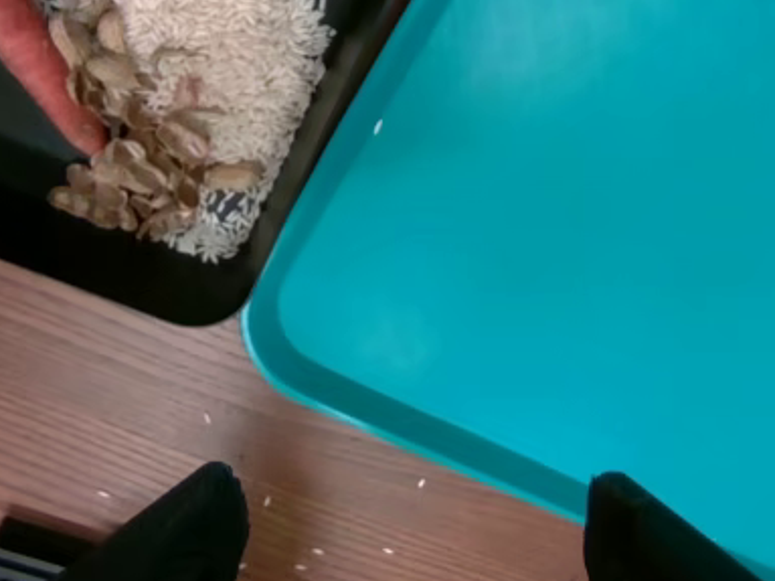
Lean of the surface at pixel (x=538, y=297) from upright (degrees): 90
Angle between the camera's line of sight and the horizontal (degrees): 62
